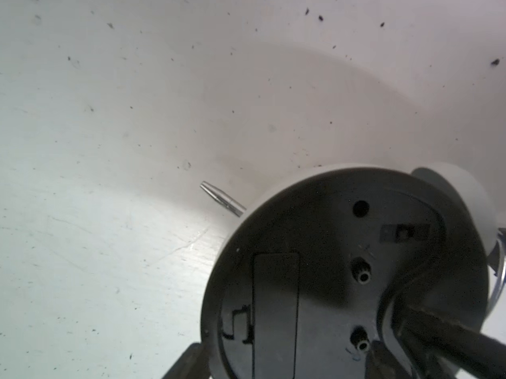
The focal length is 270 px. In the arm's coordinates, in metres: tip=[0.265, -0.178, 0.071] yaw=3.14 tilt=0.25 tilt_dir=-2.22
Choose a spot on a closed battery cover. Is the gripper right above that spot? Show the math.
Closed battery cover: pixel (274, 318)
Going straight down, the gripper lands at: (285, 336)
Error right in the image ~ -0.004 m
Error up in the image ~ 0.008 m
Image right, in the arm's axes = (cos(yaw), sin(yaw)) = (cos(3.14), sin(3.14)) = (-1.000, 0.002)
Image up, in the arm's axes = (-sin(yaw), cos(yaw)) = (-0.002, -1.000)
Move = error right * image right + error up * image up = -0.004 * (-1.000, 0.002) + 0.008 * (-0.002, -1.000) = (0.004, -0.008) m
New position = tip + move = (0.265, -0.178) + (0.004, -0.008) = (0.269, -0.186) m
Distance to move = sqrt(0.004**2 + (-0.008)**2) = 0.009 m
Lined up (within 0.02 m)? 0.009 < 0.02, so yes
